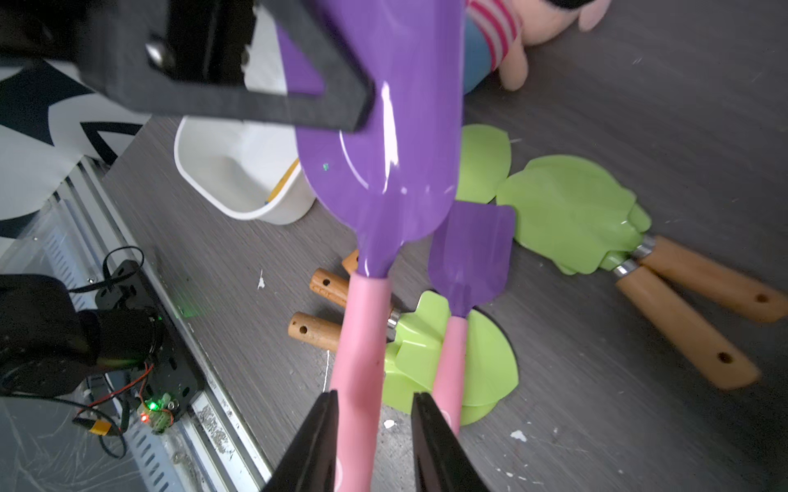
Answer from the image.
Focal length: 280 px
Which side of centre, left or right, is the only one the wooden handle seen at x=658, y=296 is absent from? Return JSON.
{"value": "left"}
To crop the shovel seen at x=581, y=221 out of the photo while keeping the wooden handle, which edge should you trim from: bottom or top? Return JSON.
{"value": "top"}
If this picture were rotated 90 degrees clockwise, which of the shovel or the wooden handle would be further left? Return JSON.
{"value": "the wooden handle"}
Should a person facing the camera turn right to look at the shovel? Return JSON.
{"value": "no"}
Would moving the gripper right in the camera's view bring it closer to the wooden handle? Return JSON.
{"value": "yes"}
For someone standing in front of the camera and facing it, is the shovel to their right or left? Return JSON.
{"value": "left"}
